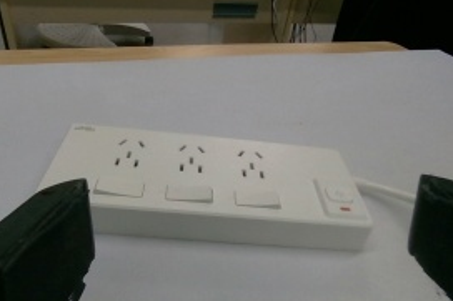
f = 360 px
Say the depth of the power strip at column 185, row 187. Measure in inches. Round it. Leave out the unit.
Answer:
9
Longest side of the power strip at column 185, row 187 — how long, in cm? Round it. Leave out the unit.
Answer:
21
